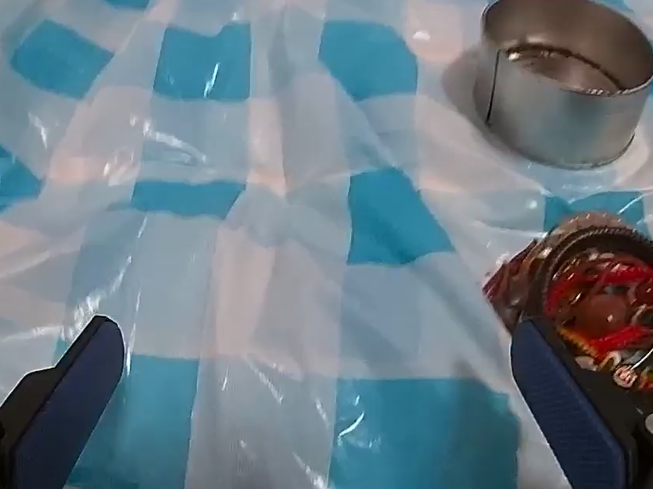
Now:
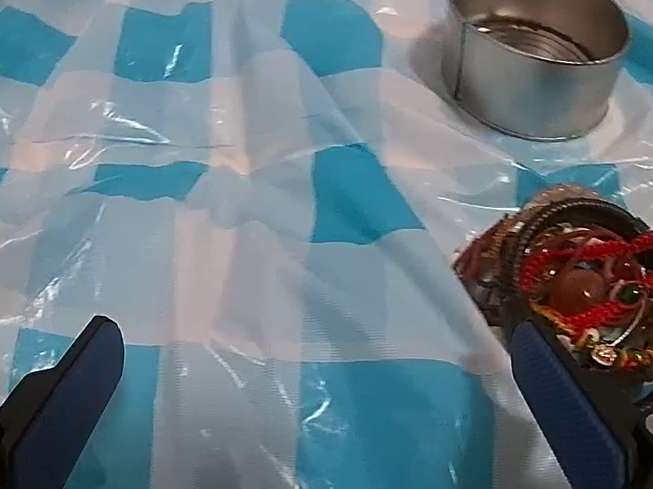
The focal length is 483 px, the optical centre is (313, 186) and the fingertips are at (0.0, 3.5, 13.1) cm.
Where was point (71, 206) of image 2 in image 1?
[111, 221]
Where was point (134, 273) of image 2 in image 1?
[174, 288]
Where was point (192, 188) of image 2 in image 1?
[231, 207]
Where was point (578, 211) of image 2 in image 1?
[603, 239]
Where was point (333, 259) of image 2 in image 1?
[369, 280]
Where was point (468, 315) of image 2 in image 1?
[497, 337]
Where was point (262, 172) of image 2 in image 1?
[299, 193]
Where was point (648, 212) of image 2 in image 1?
out of view
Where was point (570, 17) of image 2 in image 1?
[599, 45]
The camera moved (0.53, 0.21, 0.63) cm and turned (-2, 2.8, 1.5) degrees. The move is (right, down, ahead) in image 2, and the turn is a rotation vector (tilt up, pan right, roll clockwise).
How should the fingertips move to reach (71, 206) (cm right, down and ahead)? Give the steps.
In image 1: (111, 221)
Lens distortion: too large to triangulate
Estimated depth ≈ 17.0 cm
Right of the camera ≈ -9.4 cm
Down from the camera ≈ 0.8 cm
From the fingertips = (right, down, depth) − fingertips = (-9.4, 0.8, 17.0) − (0.0, 3.5, 13.1) = (-9.4, -2.7, 3.9) cm
Is that point where the fingertips would close? no
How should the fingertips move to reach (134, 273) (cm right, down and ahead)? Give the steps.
In image 1: (174, 288)
Lens distortion: too large to triangulate
Estimated depth ≈ 15.6 cm
Right of the camera ≈ -6.2 cm
Down from the camera ≈ 3.0 cm
From the fingertips = (right, down, depth) − fingertips = (-6.2, 3.0, 15.6) − (0.0, 3.5, 13.1) = (-6.2, -0.5, 2.5) cm
Is that point where the fingertips would close? no
